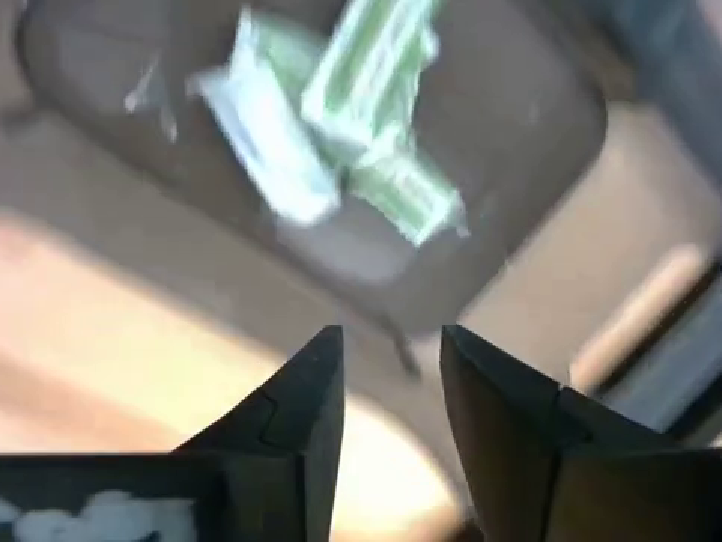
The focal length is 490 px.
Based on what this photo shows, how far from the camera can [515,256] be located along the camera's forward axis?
0.661 feet

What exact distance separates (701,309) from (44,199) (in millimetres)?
270

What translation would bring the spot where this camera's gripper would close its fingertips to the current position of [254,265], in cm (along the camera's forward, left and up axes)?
(6.6, 4.7, 2.0)

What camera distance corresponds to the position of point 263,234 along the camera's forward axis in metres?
0.171

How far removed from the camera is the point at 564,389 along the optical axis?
0.244 feet

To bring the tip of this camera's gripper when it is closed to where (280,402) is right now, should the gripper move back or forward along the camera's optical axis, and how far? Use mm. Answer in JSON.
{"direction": "back", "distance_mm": 39}

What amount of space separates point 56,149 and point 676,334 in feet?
0.860

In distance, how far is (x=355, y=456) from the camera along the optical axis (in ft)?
0.726

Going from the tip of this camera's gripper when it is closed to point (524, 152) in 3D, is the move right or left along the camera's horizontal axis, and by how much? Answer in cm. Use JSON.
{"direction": "right", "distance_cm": 5.2}

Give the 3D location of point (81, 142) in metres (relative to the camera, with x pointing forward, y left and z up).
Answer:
(0.146, 0.085, 0.039)

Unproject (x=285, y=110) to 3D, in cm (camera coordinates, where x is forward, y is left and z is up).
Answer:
(14.5, 2.3, 4.8)

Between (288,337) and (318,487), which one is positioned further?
(288,337)

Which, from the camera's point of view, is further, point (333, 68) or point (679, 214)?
point (679, 214)

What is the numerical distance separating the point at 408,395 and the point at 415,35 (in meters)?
0.143

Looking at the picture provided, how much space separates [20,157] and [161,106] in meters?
0.044

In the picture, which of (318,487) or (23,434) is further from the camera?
(23,434)

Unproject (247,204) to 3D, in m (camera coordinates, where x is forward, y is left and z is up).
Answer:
(0.166, 0.039, 0.023)

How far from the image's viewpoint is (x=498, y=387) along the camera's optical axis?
7.6 centimetres

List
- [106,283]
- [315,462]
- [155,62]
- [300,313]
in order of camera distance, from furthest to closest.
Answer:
[300,313], [106,283], [155,62], [315,462]

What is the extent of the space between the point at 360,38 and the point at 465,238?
8.4cm

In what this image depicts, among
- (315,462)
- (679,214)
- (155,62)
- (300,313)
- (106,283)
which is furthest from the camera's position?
(679,214)

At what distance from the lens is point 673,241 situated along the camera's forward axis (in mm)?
220

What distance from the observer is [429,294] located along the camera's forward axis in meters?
0.198

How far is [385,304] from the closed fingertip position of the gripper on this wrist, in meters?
0.086

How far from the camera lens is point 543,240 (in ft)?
0.663

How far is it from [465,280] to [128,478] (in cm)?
17.6

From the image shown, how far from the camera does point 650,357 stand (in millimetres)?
232
